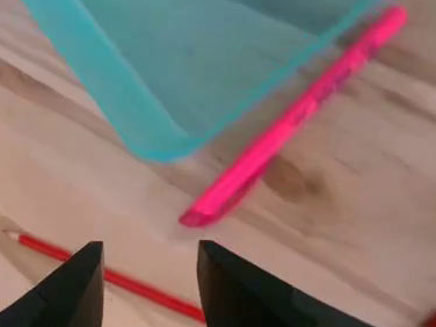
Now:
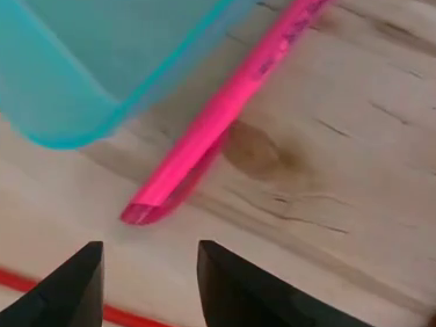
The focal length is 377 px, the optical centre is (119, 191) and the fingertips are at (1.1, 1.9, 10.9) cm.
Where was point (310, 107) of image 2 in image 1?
[332, 149]
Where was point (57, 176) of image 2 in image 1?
[132, 186]
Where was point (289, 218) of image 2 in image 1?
[311, 234]
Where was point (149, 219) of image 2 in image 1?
[201, 224]
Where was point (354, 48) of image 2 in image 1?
[368, 110]
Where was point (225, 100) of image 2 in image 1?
[269, 138]
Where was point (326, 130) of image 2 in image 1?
[343, 167]
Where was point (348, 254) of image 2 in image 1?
[357, 266]
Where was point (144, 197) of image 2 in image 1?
[198, 207]
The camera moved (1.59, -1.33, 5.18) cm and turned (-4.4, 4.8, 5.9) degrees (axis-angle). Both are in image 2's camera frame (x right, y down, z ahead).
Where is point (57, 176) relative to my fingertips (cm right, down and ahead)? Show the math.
In image 1: (132, 186)
Lens distortion: small
Corrected for the turn = (132, 186) rotated by (4.4, -4.8, -5.9) degrees = (98, 157)
Shift in x = 98 − 57 = 41 px
Pixels from centre = 98 − 119 = -21 px
Depth = (focal length × move right − pixels from centre × move ahead) / shift = (377 × 1.59 − (-21) × 5.18) / 41 = (599.43 − (-108.78)) / 41 = 708.21 / 41 = 17.3 cm
Right of the camera = (x − centre x) × depth / focal length = (57 − 119) × 17.3 / 377 = -2.8 cm
Down from the camera = (y − centre y) × depth / focal length = (176 − 191) × 17.3 / 377 = -0.7 cm
From the fingertips = (right, down, depth) − fingertips = (-2.8, -0.7, 17.3) − (1.1, 1.9, 10.9) = (-3.9, -2.6, 6.4) cm
Would closing now pinch that exact spot? no
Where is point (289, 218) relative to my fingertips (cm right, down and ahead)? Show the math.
In image 1: (311, 234)
Lens distortion: small
Corrected for the turn = (311, 234) rotated by (4.4, -4.8, -5.9) degrees = (274, 186)
Shift in y = 186 − 218 = -32 px
Pixels from centre = 186 − 191 = -5 px
Depth = (focal length × move down − pixels from centre × move ahead) / shift = (377 × (-1.33) − (-5) × 5.18) / (-32) = (-501.41 − (-25.9)) / (-32) = -475.51 / (-32) = 14.9 cm
Right of the camera = (x − centre x) × depth / focal length = (289 − 119) × 14.9 / 377 = 6.7 cm
Down from the camera = (y − centre y) × depth / focal length = (218 − 191) × 14.9 / 377 = 1.1 cm
From the fingertips = (right, down, depth) − fingertips = (6.7, 1.1, 14.9) − (1.1, 1.9, 10.9) = (5.6, -0.8, 4.0) cm
Would closing now pinch that exact spot? no
